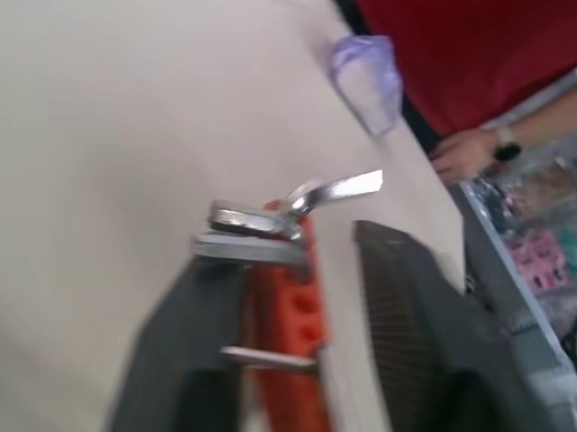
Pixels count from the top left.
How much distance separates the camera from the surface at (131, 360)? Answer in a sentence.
Seen from the camera, the surface at (131, 360) lies at a depth of 6.2 centimetres.

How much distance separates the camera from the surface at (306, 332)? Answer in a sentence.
Seen from the camera, the surface at (306, 332) lies at a depth of 8.0 centimetres.

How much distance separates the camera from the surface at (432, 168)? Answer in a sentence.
Seen from the camera, the surface at (432, 168) lies at a depth of 76.4 centimetres.

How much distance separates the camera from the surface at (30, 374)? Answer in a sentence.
Seen from the camera, the surface at (30, 374) lies at a depth of 10.0 centimetres.

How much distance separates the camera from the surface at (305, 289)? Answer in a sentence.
Seen from the camera, the surface at (305, 289) lies at a depth of 8.4 centimetres.

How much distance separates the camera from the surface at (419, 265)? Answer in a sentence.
Seen from the camera, the surface at (419, 265) lies at a depth of 7.8 centimetres.

